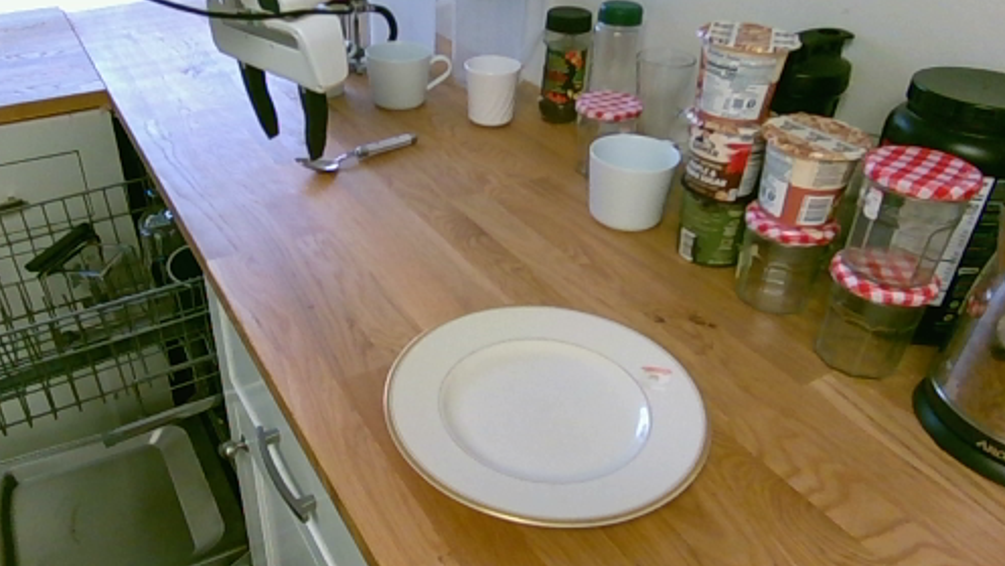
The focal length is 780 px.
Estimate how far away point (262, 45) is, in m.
0.810
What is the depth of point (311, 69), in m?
0.763
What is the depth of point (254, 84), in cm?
87.8
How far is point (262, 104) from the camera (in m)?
0.893
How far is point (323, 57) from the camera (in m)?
0.754
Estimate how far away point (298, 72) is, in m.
0.783
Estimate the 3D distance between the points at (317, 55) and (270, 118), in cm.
17.9
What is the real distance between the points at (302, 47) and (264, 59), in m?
0.092
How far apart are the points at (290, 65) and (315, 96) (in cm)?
4.1
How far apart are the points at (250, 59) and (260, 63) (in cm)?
1.9
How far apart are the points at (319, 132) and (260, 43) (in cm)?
10.9
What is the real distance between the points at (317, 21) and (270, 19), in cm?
4.8
